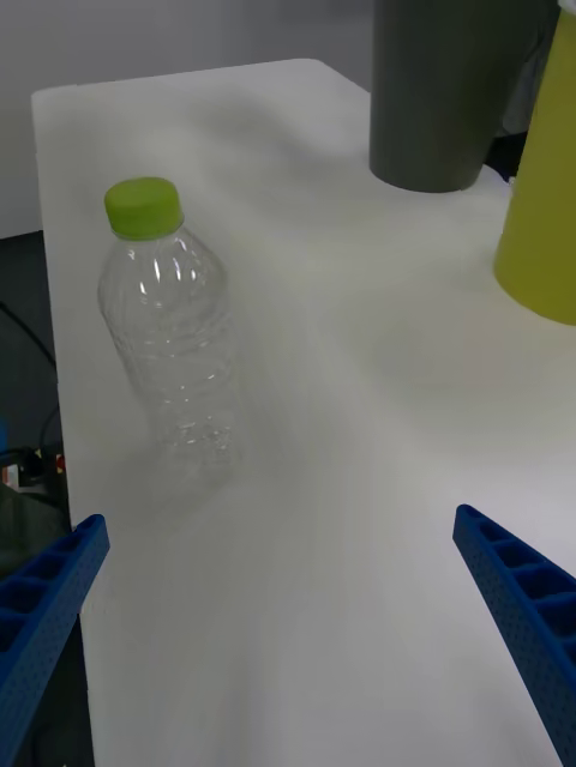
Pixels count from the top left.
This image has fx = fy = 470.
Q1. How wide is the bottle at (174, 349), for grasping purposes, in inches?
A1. 2.3 inches

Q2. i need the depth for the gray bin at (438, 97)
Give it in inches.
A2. 20.9 inches

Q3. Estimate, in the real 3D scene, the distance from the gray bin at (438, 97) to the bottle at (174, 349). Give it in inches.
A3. 19.3 inches

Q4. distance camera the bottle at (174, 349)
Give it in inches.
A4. 9.1 inches

